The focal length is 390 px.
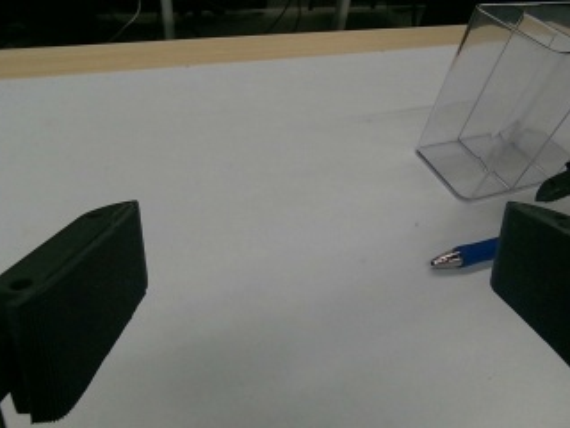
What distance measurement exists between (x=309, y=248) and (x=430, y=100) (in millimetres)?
204

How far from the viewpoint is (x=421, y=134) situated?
29.8 centimetres

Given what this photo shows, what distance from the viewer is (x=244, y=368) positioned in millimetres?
167

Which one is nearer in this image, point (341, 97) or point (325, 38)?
point (341, 97)

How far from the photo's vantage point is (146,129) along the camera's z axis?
0.271 m

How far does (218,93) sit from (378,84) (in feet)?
0.470

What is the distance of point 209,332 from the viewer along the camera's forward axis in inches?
6.94

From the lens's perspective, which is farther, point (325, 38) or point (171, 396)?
point (325, 38)

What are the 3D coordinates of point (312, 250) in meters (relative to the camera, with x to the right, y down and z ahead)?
(0.015, 0.020, 0.213)

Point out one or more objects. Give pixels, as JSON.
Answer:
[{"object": "clear box", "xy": [531, 98]}]

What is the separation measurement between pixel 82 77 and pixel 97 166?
11.1 centimetres

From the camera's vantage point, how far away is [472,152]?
9.49 inches

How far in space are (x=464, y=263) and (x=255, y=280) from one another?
0.112 meters

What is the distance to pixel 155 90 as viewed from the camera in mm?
305

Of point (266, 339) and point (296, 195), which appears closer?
point (266, 339)

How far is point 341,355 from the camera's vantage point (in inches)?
6.85

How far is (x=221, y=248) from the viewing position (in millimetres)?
208

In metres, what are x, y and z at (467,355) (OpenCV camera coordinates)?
(0.086, 0.066, 0.179)
